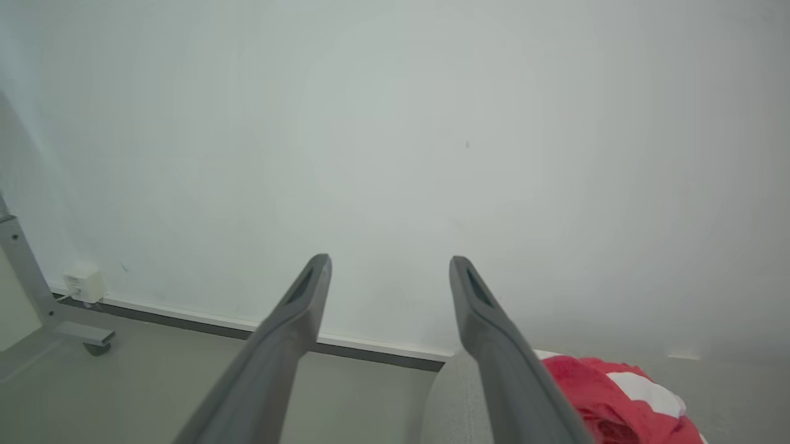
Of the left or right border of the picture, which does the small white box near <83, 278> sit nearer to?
left
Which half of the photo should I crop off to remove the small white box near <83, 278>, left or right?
left
